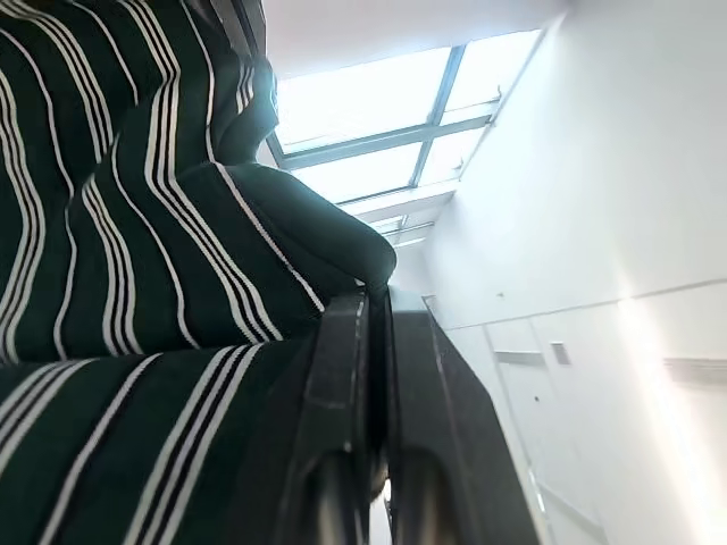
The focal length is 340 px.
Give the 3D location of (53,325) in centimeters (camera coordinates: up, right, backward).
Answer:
(-1.2, -10.5, -11.5)

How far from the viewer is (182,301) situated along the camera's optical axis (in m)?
0.11

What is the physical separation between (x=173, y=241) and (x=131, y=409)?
0.06m

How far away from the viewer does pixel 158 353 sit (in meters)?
0.10

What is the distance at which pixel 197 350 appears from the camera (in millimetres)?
102

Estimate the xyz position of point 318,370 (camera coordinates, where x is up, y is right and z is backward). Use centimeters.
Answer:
(-1.5, -0.9, -6.3)

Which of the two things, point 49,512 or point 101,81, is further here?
point 101,81

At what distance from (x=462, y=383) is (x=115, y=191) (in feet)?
0.48

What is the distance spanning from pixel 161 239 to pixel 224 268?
2.8cm

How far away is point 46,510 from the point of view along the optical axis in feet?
0.28

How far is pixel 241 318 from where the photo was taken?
0.11 m

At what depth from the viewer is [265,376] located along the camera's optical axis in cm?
9.3

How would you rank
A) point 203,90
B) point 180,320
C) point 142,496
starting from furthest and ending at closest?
point 203,90 → point 180,320 → point 142,496

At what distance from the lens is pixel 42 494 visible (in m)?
0.09

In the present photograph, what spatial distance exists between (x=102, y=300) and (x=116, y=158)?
0.211 feet

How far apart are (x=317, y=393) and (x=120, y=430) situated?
63 millimetres

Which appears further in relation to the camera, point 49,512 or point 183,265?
point 183,265

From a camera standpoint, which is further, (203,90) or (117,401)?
(203,90)

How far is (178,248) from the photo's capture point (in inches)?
4.70

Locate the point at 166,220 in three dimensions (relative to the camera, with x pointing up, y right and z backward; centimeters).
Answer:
(2.5, -7.3, -12.4)

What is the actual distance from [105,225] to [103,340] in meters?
0.05

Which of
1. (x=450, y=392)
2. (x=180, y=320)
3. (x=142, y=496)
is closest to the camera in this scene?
(x=450, y=392)

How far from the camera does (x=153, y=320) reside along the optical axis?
0.366ft
